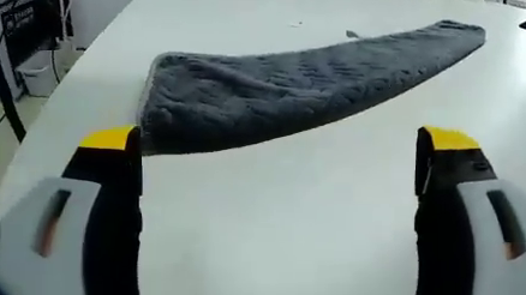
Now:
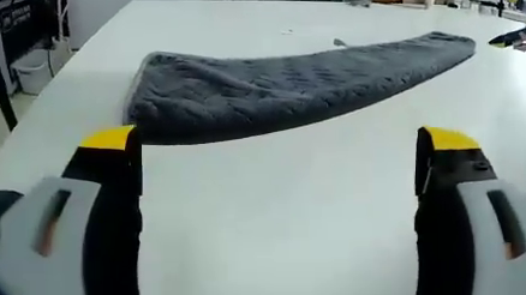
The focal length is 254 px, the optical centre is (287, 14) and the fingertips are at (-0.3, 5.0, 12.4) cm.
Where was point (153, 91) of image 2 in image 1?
[166, 95]
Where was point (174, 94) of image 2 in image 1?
[189, 98]
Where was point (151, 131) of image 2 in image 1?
[167, 140]
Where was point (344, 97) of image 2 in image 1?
[364, 93]
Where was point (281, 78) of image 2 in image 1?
[299, 75]
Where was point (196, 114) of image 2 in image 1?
[213, 119]
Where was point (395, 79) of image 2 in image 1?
[413, 71]
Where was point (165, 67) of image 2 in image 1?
[176, 68]
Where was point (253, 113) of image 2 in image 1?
[275, 114]
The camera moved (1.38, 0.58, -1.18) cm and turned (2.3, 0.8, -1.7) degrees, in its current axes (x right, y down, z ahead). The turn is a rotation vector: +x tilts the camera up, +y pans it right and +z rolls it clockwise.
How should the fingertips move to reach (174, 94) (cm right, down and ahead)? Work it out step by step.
Match in image 1: (189, 98)
Lens distortion: too large to triangulate
Estimated depth ~ 23.4 cm
Right of the camera ~ -11.6 cm
Down from the camera ~ 8.2 cm
From the fingertips = (right, down, depth) - fingertips = (-11.6, 8.2, 23.4) - (-0.3, 5.0, 12.4) = (-11.3, 3.2, 11.0) cm
Would closing now pinch that exact spot? no
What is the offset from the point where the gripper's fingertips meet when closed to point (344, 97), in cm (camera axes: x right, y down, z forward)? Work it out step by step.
Match in image 1: (364, 93)
Lens distortion: too large to triangulate
Estimated depth ~ 27.5 cm
Right of the camera ~ 6.5 cm
Down from the camera ~ 9.6 cm
From the fingertips = (right, down, depth) - fingertips = (6.5, 9.6, 27.5) - (-0.3, 5.0, 12.4) = (6.8, 4.6, 15.1) cm
Would closing now pinch that exact spot? no
